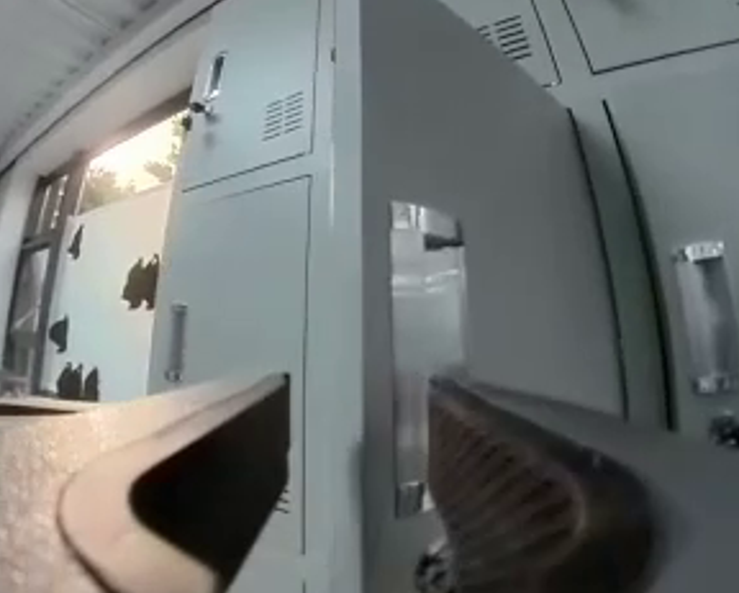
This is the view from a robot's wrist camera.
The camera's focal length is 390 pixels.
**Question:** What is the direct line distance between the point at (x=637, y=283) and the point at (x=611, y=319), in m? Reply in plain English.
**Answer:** Taking depth into account, the point at (x=637, y=283) and the point at (x=611, y=319) are 0.03 m apart.

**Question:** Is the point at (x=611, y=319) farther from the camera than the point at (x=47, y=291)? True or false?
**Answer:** False.

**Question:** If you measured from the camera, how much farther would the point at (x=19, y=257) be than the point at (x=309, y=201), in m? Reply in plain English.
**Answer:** Along the optical axis, the point at (x=19, y=257) lies beyond the point at (x=309, y=201) by 2.26 m.

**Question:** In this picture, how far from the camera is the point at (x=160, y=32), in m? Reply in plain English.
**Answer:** Looking through the camera, the point at (x=160, y=32) is about 1.51 m away.

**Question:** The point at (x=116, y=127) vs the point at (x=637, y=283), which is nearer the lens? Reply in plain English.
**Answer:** Checking the point at (x=116, y=127) against the point at (x=637, y=283), the one with less depth is the point at (x=637, y=283).

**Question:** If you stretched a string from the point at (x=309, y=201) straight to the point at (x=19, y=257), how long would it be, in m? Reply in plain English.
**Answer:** The straight-line distance between the point at (x=309, y=201) and the point at (x=19, y=257) is 3.71 m.

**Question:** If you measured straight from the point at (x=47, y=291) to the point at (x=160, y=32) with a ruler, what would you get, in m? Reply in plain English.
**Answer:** distance from the point at (x=47, y=291) to the point at (x=160, y=32) is roughly 1.96 m

